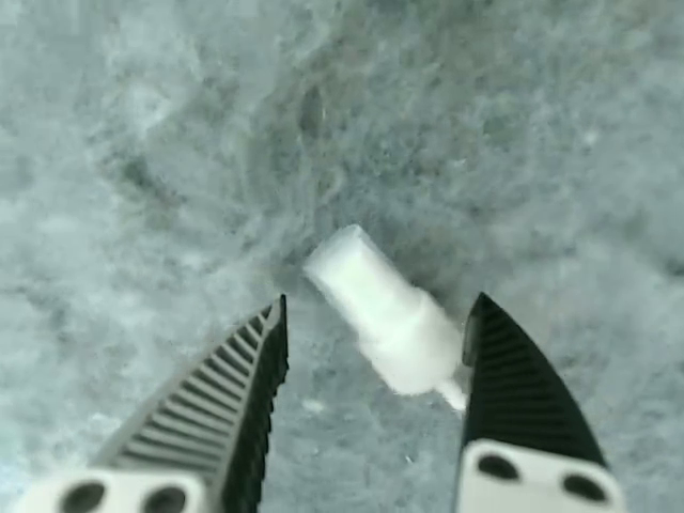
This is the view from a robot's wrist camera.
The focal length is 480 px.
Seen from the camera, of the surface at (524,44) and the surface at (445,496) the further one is the surface at (445,496).
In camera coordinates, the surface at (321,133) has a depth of eleven centimetres.
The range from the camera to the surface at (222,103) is eleven centimetres.
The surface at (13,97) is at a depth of eleven centimetres.
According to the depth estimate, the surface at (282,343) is twelve centimetres from the camera.
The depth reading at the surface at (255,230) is twelve centimetres.
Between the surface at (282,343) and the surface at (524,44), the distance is nine centimetres.
